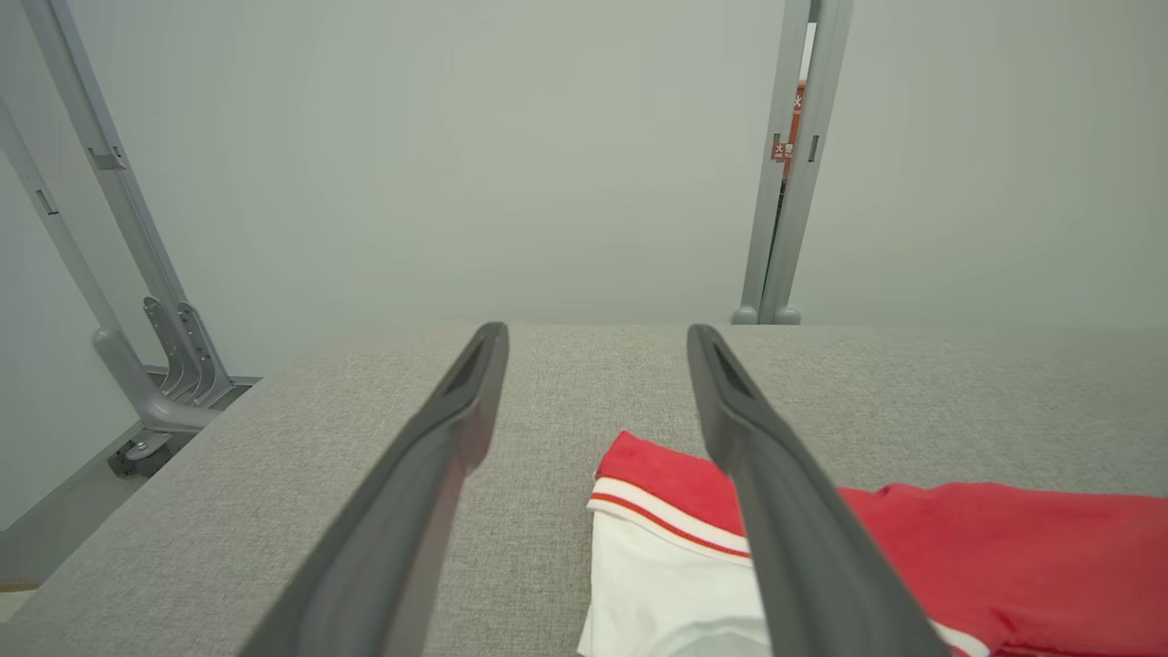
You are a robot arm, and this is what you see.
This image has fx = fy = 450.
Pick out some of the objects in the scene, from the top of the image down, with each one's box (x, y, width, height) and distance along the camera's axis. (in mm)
1. white partition panel: [791, 0, 377, 326]; 585 mm
2. white partition panel: [70, 0, 712, 375]; 659 mm
3. red and white shirt: [579, 433, 589, 224]; 179 mm

